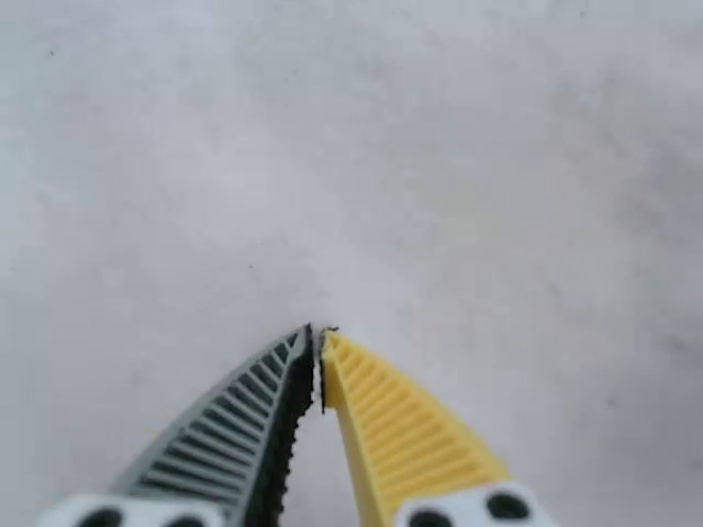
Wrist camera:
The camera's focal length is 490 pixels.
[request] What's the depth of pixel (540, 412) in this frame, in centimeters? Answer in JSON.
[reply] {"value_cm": 14.0}
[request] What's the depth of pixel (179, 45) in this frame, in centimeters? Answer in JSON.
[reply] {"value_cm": 14.9}
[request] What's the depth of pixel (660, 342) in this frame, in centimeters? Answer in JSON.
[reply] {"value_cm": 13.2}
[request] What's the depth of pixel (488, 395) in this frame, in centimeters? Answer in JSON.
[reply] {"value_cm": 14.2}
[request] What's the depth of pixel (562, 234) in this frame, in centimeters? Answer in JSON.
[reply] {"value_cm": 13.4}
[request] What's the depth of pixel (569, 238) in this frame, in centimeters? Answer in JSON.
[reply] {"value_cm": 13.4}
